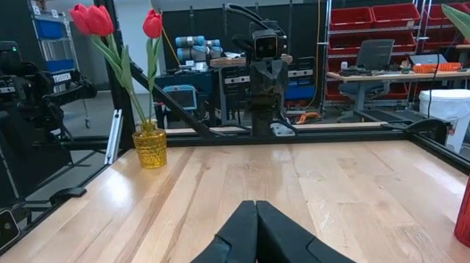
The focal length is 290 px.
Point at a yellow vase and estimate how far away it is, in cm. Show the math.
Pixel: (149, 138)
Opposite edges: (149, 123), (151, 168)
Size in pixels = sqrt((151 - 149)^2 + (168 - 123)^2) = 45 px
Physical size: about 9.9 cm
Depth = focal length * physical size / size in pixels = 290 * 9.9 / 45 = 63.8 cm
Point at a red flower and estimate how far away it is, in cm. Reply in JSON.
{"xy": [91, 18], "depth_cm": 45.5}
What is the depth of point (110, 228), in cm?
42.7
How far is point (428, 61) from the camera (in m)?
3.036
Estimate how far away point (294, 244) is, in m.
0.070
